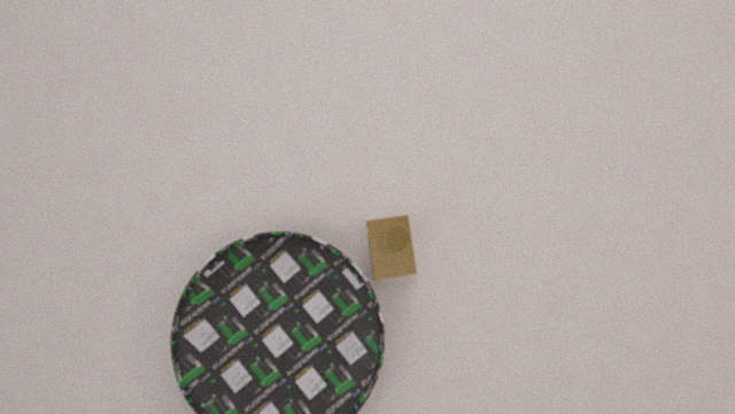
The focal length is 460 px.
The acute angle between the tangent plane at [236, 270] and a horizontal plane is 28 deg.
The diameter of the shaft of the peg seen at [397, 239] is 0.9 inches.
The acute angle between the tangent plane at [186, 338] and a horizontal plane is 39 deg.
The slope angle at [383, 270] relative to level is 0 deg.
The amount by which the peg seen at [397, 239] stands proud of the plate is 2.1 inches.
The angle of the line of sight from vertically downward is 6 deg.
